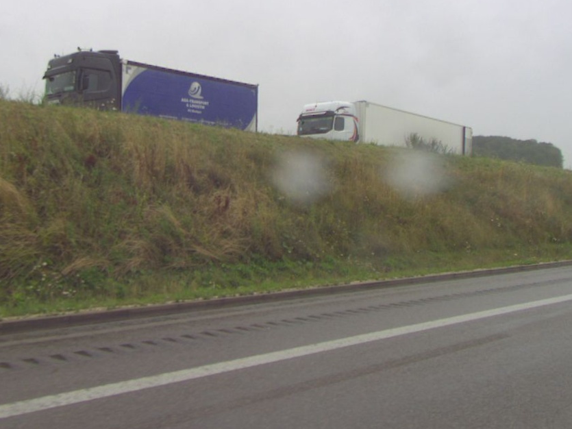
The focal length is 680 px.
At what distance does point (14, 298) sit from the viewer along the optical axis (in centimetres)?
1062

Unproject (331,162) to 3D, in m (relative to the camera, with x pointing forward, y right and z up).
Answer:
(24.69, 1.54, 1.76)

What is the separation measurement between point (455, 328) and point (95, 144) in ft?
35.1

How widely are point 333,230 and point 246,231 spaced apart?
3.76 metres

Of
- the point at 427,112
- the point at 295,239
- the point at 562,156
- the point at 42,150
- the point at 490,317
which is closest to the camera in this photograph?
the point at 490,317

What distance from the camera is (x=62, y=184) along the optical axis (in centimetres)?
1288

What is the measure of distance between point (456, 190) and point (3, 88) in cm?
1825

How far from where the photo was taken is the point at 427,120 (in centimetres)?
4473

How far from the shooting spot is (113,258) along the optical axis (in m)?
13.0

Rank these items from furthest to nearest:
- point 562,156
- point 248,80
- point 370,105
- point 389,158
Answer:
1. point 562,156
2. point 370,105
3. point 248,80
4. point 389,158

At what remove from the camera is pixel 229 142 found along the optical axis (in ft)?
70.1

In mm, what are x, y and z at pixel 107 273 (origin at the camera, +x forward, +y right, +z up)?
(12682, -3416, -1103)

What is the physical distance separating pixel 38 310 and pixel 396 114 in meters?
34.7

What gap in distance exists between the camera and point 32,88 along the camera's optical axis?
1875 centimetres

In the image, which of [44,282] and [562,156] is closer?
[44,282]

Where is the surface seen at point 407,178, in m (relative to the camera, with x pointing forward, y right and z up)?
(27.47, 4.54, 1.34)

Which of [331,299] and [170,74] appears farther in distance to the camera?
[170,74]

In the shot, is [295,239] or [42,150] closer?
[42,150]

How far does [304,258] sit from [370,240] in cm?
331

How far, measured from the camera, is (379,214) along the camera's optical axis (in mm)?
22995

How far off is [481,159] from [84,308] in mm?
31297

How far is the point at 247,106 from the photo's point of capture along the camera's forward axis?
31.3 meters

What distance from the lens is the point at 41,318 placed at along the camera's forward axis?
8.55 metres
